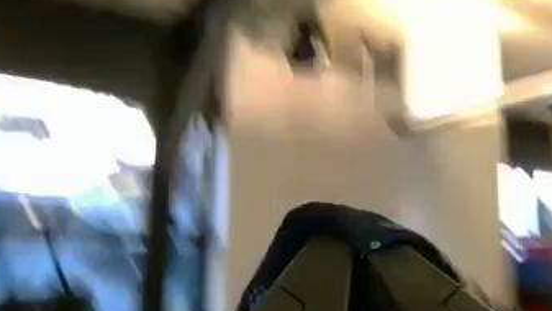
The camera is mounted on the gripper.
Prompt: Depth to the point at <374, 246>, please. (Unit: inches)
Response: Around 3.6 in

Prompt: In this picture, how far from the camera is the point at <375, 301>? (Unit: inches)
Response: Around 3.1 in

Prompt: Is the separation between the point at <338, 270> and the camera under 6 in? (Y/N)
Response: Y

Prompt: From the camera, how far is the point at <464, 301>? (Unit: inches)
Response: Around 2.7 in

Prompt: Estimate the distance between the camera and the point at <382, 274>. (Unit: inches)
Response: Around 3.2 in

